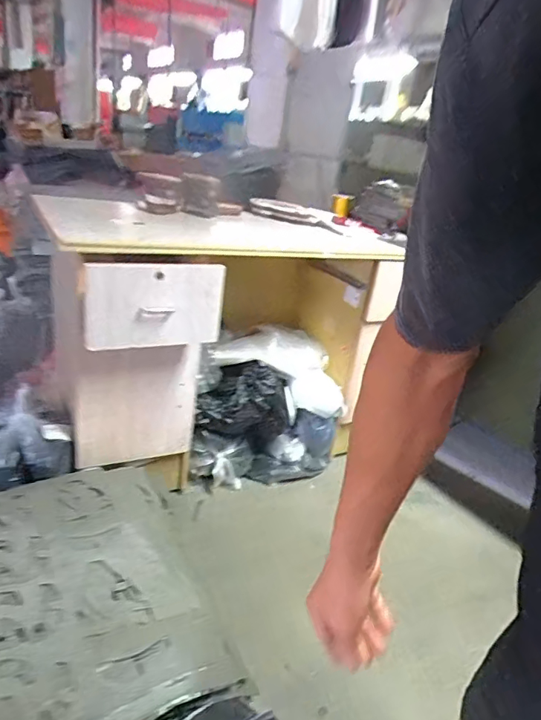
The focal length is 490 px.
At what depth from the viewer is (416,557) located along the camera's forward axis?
128.4 centimetres

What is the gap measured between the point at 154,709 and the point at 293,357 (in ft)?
3.071

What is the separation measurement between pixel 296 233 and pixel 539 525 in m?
1.203

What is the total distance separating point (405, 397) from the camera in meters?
0.415

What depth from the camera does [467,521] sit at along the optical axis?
1.358 m

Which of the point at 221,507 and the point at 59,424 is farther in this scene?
the point at 221,507

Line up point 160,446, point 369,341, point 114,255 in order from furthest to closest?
point 369,341, point 160,446, point 114,255

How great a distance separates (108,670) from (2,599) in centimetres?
22.7

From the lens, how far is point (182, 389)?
1266 mm

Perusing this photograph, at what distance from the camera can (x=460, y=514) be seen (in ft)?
4.501

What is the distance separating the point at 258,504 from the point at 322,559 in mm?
252

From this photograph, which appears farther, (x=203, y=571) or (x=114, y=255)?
(x=203, y=571)

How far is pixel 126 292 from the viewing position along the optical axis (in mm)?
1005

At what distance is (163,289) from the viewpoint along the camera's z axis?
1.037m

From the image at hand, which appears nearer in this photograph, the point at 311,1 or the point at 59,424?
the point at 59,424

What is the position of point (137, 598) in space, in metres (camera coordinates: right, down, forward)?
(-0.226, 0.407, 0.832)

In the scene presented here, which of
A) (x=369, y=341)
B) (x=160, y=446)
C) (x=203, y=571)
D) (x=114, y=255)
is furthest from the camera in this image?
(x=369, y=341)

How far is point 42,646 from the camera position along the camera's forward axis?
73.5 centimetres

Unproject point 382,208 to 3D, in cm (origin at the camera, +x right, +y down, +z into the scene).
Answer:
(36.6, -49.7, 159.8)

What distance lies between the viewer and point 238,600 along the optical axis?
1134mm

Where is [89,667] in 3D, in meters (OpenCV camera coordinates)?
(-0.263, 0.448, 0.711)

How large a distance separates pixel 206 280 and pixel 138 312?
0.160m

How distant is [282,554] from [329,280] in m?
0.760
